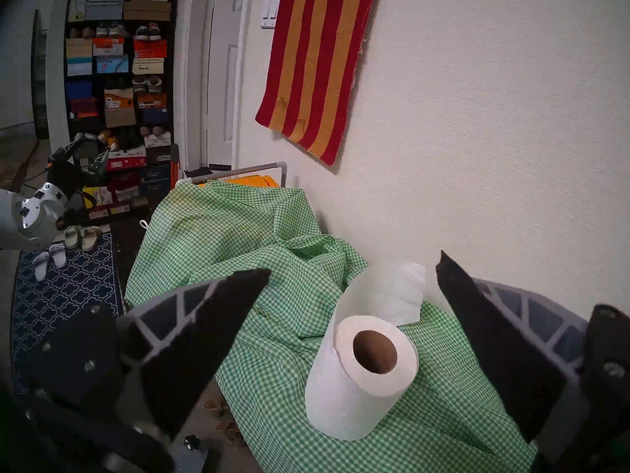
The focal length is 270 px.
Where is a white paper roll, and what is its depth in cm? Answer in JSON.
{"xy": [351, 405], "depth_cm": 21.7}
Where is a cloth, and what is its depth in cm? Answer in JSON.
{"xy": [450, 429], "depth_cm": 27.3}
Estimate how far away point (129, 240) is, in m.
1.488
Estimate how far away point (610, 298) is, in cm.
29.4
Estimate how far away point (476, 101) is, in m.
0.393
